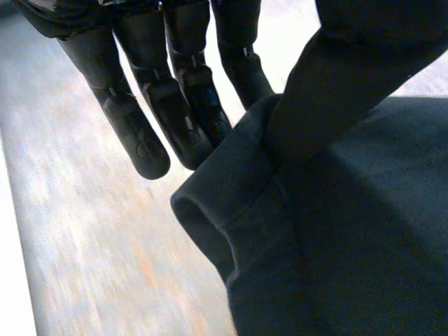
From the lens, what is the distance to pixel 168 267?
56.1 centimetres

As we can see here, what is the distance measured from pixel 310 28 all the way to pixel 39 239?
3.375 ft

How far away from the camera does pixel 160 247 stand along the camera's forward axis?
58.5 cm

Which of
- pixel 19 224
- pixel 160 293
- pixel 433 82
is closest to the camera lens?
pixel 160 293

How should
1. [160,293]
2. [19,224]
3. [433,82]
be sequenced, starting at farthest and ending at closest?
[433,82]
[19,224]
[160,293]

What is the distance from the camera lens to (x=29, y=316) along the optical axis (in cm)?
52.6

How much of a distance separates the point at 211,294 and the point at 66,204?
0.419 m

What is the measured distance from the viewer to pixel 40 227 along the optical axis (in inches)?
25.33

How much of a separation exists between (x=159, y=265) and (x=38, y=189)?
399mm

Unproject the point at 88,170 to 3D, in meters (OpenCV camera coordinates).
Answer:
(-0.357, 0.002, 0.718)

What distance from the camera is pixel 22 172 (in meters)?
0.735

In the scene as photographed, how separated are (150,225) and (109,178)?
7.18 inches

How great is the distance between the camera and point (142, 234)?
60.6 centimetres

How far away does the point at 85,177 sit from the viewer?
2.319 ft

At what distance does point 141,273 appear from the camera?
56.0cm

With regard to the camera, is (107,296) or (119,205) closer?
(107,296)

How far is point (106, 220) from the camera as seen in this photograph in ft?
2.085

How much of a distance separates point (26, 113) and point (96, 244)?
1.784 feet

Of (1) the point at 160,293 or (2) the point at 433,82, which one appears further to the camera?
(2) the point at 433,82

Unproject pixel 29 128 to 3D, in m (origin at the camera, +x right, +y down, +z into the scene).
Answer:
(-0.589, -0.127, 0.822)

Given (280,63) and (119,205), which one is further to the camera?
(280,63)

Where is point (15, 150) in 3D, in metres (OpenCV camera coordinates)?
(-0.600, -0.058, 0.782)

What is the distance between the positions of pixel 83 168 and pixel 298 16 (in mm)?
886
